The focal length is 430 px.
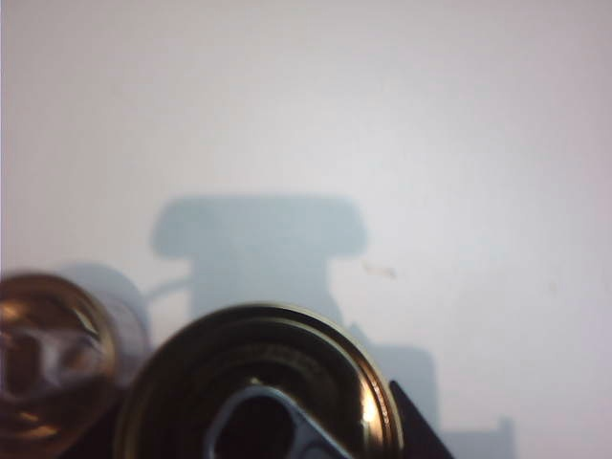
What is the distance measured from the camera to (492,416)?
0.161 meters

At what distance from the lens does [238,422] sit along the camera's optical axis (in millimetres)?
82

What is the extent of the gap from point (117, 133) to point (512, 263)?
0.559ft

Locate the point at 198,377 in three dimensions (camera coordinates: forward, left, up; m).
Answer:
(0.083, 0.022, -0.028)

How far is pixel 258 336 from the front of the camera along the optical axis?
85 millimetres

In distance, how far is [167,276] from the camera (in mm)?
170

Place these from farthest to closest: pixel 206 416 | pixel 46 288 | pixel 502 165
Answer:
pixel 502 165
pixel 46 288
pixel 206 416

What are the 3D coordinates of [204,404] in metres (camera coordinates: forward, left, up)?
(0.083, 0.020, -0.033)

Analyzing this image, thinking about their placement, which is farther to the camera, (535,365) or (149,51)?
(149,51)

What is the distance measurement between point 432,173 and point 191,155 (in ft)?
0.331

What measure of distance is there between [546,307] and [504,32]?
123 millimetres

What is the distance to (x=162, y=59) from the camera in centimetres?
19.1

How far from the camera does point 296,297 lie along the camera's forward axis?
16.9 centimetres

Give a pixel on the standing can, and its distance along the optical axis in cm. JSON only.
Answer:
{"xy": [47, 364], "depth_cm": 12.8}

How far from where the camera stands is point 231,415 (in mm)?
82

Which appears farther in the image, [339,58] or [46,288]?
[339,58]

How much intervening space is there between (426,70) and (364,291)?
0.333 ft

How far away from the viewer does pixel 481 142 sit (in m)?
0.185
